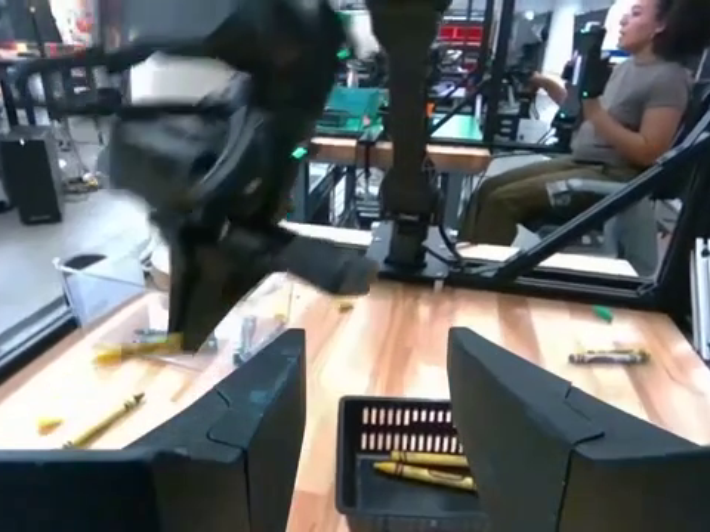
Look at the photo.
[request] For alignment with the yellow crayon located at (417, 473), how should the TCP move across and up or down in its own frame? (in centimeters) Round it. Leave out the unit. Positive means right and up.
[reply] [5, -23]
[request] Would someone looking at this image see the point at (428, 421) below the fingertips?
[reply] yes
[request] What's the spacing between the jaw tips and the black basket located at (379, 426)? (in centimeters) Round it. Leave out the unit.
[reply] 32
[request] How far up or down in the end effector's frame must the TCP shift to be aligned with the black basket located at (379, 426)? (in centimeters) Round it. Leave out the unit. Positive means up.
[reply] -21
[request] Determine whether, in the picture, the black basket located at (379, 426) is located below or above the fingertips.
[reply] below
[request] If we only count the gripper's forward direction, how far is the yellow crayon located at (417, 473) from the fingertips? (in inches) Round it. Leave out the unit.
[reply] 8
